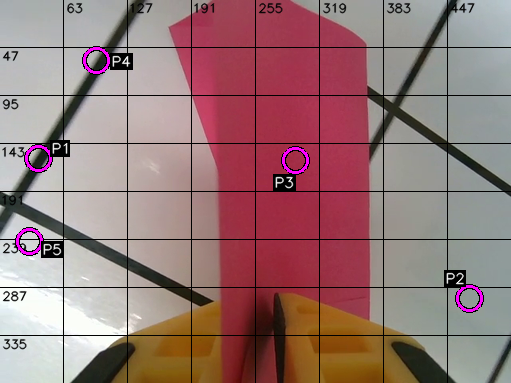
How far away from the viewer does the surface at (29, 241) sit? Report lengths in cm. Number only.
10.4
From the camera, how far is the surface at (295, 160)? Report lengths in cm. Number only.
11.1
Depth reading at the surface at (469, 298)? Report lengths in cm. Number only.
13.3
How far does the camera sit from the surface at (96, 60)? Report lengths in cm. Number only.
10.6
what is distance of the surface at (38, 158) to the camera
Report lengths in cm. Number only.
10.4
